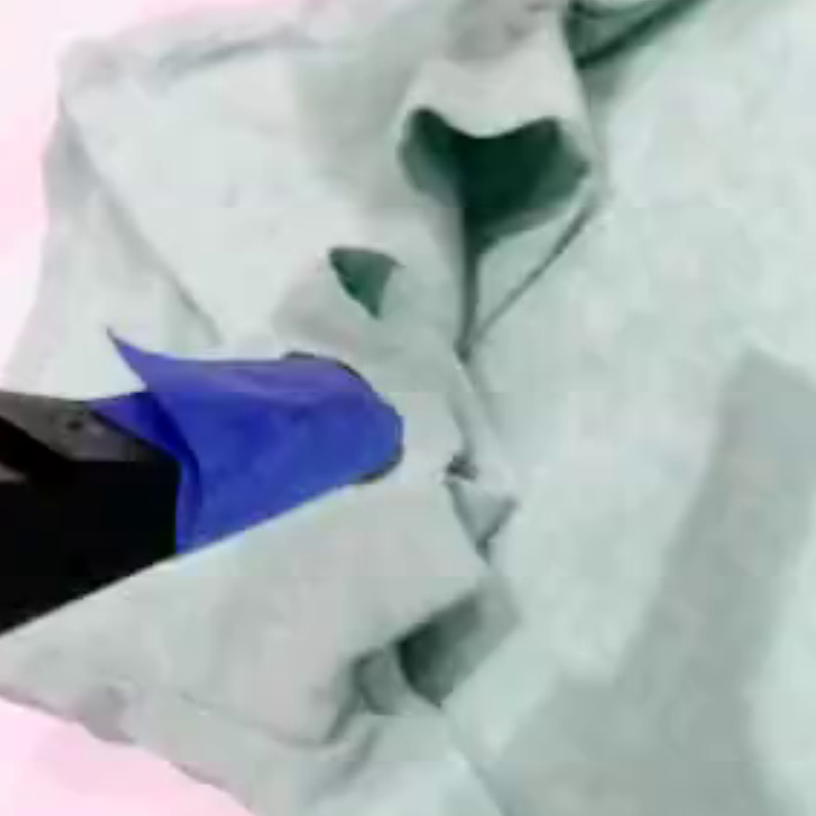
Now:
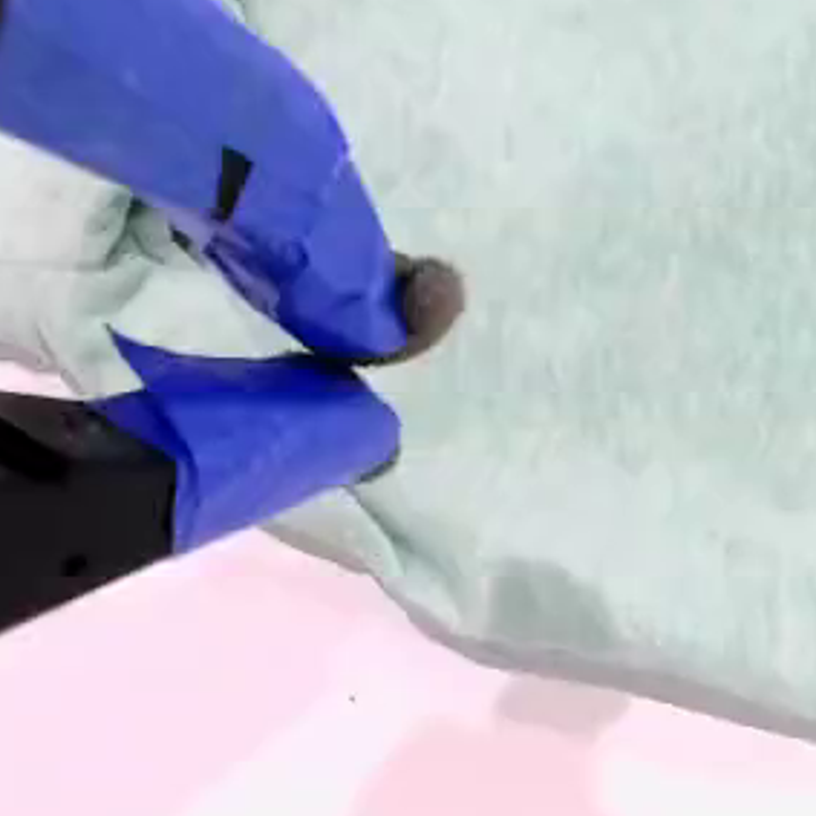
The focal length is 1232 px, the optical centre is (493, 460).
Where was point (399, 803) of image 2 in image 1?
out of view
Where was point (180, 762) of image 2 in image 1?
out of view
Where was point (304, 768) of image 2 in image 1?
out of view
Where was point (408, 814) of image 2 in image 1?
out of view
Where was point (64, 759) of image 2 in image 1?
out of view
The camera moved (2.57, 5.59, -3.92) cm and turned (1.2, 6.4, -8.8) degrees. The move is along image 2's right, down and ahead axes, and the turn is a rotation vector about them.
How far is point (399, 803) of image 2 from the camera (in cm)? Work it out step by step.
Same point in image 1: out of view, so can't triangulate
Depth by eye: about 15.0 cm
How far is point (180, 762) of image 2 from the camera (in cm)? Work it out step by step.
Same point in image 1: out of view, so can't triangulate
Depth by eye: about 16.7 cm
